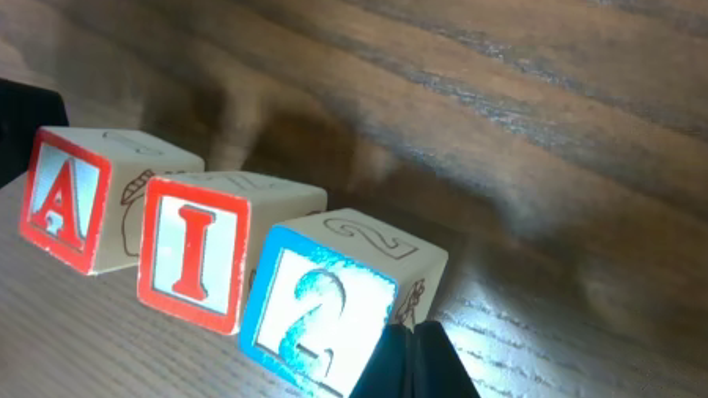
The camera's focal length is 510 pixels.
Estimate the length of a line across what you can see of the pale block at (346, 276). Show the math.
True span ≈ 3.6 cm
Edge pixels: (305, 384), (369, 218)
Span in pixels = √((369 - 305)² + (384 - 218)²) = 178 px
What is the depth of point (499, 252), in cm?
11.4
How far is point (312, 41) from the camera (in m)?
0.130
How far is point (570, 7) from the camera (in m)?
0.106
